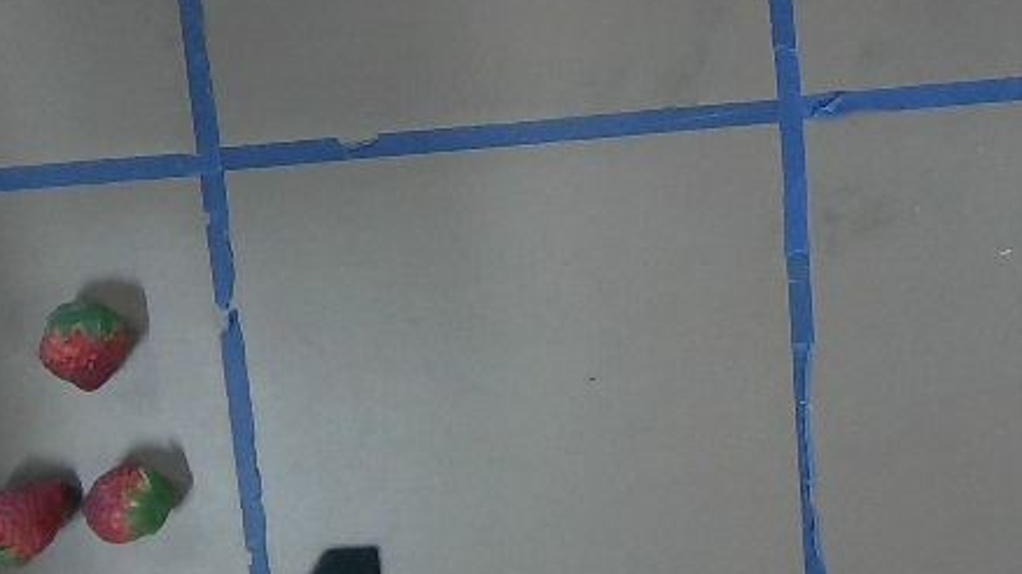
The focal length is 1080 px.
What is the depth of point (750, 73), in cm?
45.3
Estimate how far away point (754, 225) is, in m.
0.460
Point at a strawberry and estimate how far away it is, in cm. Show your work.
Position in the image: (85, 346)
Edge pixels: (63, 379), (104, 305)
Size in pixels = sqrt((104 - 63)^2 + (379 - 305)^2) = 85 px
True size ≈ 3.2 cm
Depth = focal length * true size / size in pixels = 1080 * 3.2 / 85 = 40.7 cm
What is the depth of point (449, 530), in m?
0.471
